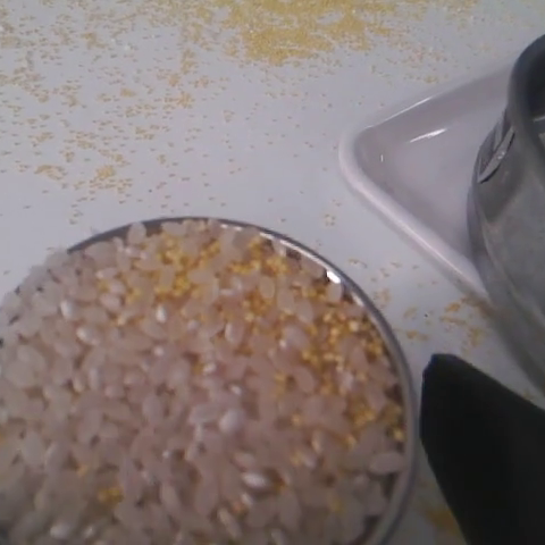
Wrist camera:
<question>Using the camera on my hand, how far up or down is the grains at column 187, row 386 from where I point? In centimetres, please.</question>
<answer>Up: 2.3 cm.</answer>
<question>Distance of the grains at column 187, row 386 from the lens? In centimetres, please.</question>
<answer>Approx. 8.3 cm.</answer>
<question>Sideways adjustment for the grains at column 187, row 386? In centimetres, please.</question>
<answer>Left: 0.5 cm.</answer>
